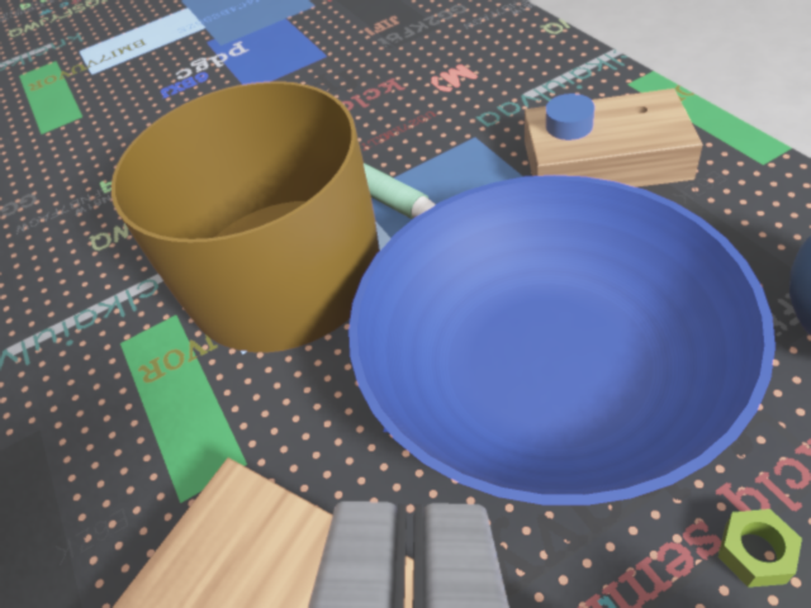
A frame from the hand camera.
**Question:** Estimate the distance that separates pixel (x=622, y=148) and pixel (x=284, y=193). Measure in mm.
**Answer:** 164

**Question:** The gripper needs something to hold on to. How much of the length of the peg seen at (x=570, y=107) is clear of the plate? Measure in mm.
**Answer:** 10

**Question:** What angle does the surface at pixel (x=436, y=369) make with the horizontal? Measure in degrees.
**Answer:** 28

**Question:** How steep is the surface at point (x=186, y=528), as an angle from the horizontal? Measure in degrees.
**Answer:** 0

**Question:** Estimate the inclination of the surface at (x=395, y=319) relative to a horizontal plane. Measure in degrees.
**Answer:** 47

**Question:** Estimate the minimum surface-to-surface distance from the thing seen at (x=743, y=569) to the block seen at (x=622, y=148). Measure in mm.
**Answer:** 163

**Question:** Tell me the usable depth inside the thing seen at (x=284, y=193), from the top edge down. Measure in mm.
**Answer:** 66

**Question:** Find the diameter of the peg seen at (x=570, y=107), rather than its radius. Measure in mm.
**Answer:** 22

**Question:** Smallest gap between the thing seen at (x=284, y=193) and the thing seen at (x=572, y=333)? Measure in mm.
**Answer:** 11

